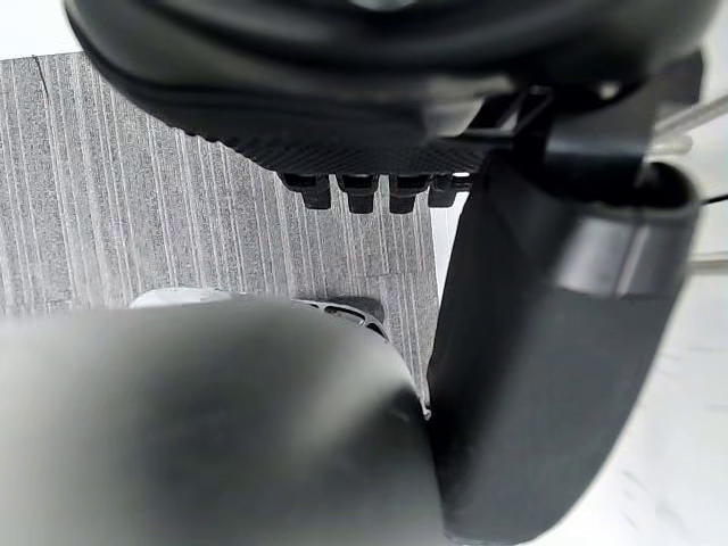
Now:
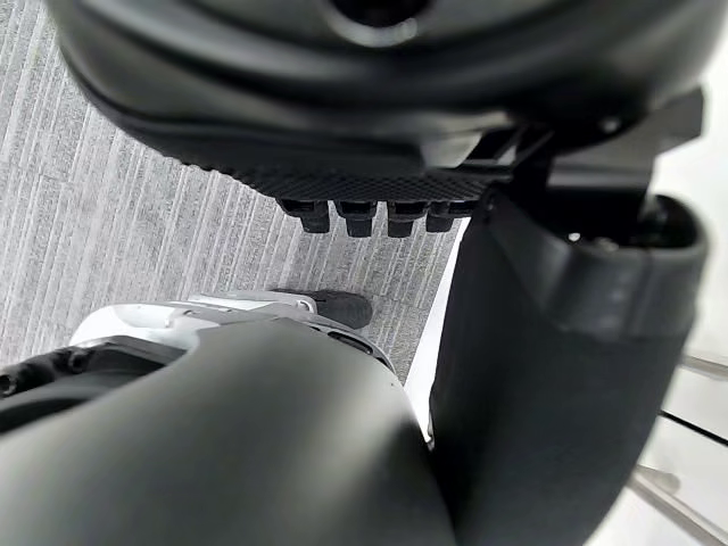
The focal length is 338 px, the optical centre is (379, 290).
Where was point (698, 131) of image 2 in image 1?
moved
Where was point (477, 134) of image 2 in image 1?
moved
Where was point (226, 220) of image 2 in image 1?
[220, 268]
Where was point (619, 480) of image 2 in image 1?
on the gripper
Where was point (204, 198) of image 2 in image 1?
[193, 258]
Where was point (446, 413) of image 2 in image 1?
on the gripper
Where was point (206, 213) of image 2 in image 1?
[200, 270]
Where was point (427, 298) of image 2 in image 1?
[427, 258]
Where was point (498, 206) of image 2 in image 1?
on the gripper
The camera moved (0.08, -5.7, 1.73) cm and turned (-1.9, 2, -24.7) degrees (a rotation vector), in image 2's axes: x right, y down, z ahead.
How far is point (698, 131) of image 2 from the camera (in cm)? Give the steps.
Match in image 1: it moved, so can't triangulate
Estimated depth ≈ 4.4 cm
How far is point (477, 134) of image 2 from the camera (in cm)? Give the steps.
Match in image 1: it moved, so can't triangulate
Estimated depth ≈ 5.1 cm
